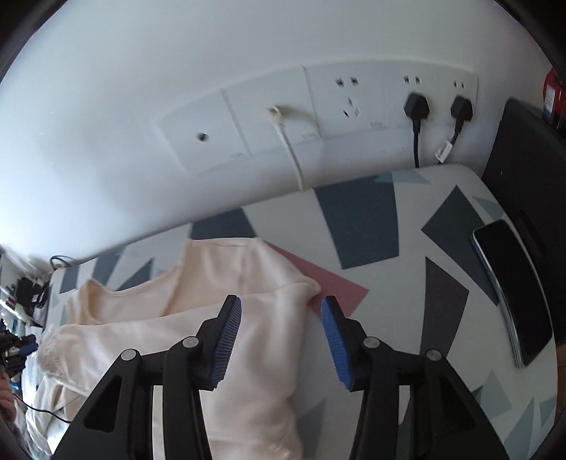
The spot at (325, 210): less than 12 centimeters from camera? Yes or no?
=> no
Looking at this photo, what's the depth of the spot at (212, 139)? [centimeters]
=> The spot at (212, 139) is at a depth of 24.2 centimeters.
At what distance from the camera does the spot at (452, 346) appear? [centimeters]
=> The spot at (452, 346) sits 13.5 centimeters from the camera.
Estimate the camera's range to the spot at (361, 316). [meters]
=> The camera sees the spot at (361, 316) at a depth of 0.180 meters.
